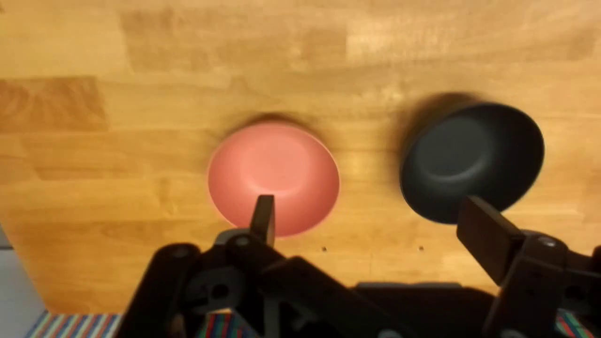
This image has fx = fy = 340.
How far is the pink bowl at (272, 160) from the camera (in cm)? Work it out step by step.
Physical size ≈ 17.3 cm
Edges: (209, 163), (338, 192)
Size in the image = √((338 - 209)² + (192 - 163)²) = 132 px
Distance = focal length · physical size / size in the image = 340 · 17.3 / 132 = 44.6 cm
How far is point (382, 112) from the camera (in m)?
0.46
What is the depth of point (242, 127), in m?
0.47
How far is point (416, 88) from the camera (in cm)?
44.1
